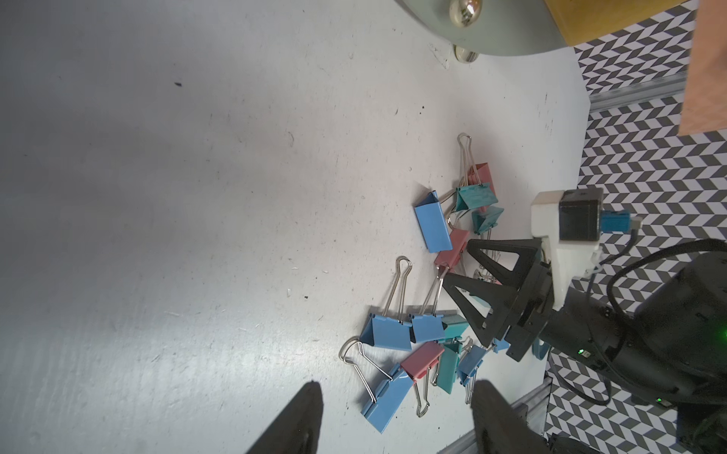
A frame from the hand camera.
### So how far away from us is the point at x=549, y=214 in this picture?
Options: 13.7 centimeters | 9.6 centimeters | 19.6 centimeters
19.6 centimeters

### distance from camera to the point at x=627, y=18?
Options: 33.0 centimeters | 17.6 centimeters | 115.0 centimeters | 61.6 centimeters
17.6 centimeters

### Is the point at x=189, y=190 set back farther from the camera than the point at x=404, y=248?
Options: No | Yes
No

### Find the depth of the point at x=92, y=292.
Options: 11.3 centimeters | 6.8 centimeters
11.3 centimeters

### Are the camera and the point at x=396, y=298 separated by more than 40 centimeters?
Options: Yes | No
No

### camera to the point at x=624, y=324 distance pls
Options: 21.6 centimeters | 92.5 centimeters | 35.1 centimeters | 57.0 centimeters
21.6 centimeters

